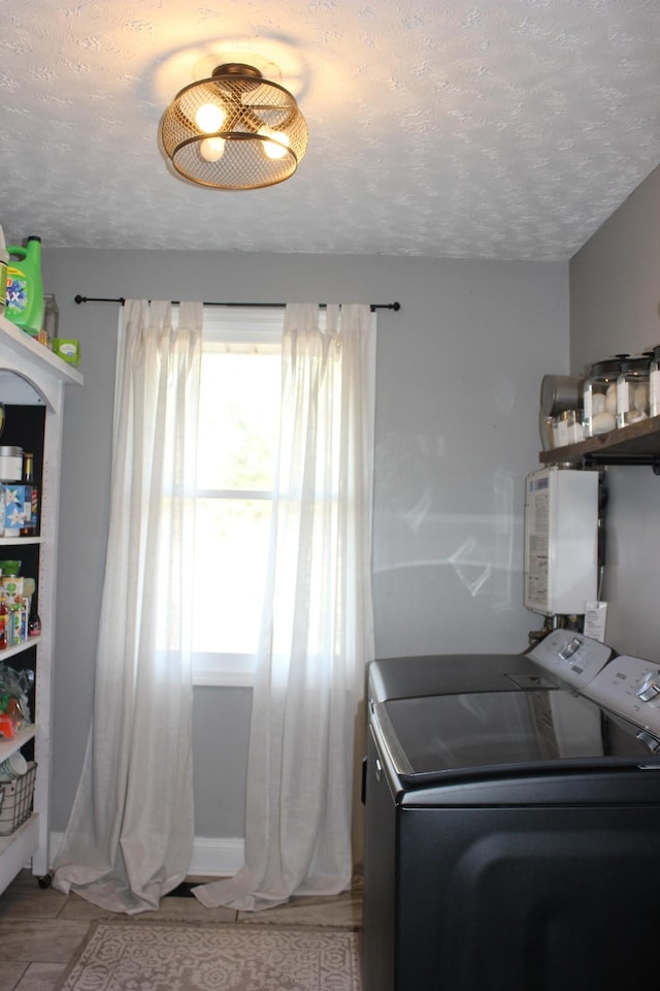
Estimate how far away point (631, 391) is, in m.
1.790
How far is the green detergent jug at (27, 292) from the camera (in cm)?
238.9
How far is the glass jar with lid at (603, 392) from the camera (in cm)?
196.0
